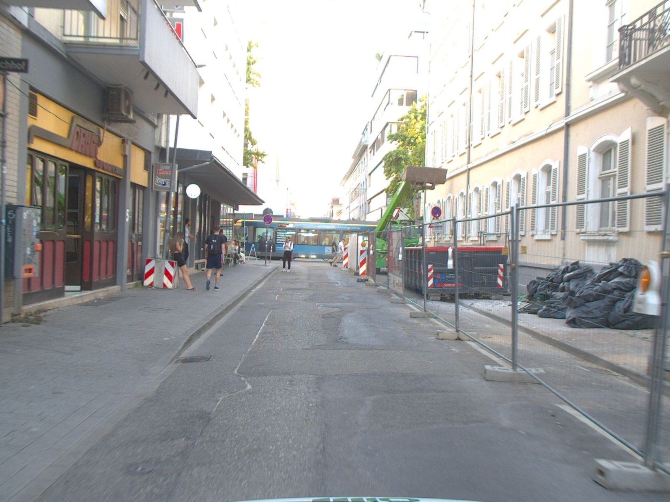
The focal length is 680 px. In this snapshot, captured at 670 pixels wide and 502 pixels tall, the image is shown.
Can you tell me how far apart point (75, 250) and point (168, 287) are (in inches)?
162

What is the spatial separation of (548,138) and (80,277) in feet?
45.8

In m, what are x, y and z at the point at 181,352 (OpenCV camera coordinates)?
(-2.20, 1.40, 9.73)

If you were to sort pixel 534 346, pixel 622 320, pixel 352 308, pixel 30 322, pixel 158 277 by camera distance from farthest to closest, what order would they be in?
pixel 158 277 → pixel 352 308 → pixel 622 320 → pixel 534 346 → pixel 30 322

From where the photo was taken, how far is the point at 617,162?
16244mm

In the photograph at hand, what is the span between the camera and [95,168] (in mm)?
14347

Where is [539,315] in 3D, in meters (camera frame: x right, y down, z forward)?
(4.71, 1.40, 15.58)

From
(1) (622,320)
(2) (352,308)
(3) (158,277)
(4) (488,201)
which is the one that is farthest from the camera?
(4) (488,201)

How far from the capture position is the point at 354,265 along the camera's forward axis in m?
33.8

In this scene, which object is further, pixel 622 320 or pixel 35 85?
pixel 622 320

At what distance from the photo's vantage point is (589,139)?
57.3 ft

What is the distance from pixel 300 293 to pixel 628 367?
1155 centimetres

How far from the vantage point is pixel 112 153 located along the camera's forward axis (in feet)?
51.1

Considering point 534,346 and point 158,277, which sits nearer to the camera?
point 534,346

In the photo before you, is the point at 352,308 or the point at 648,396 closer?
the point at 648,396

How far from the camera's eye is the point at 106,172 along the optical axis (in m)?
15.1

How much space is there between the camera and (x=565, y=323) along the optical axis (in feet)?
46.3

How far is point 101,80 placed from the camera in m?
13.9

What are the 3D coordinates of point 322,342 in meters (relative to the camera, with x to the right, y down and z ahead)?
(-0.19, 1.38, 10.65)

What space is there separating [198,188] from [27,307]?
1319cm

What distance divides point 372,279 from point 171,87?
16283 mm

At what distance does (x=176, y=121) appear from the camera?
21.2 m

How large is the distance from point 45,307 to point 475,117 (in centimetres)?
2211
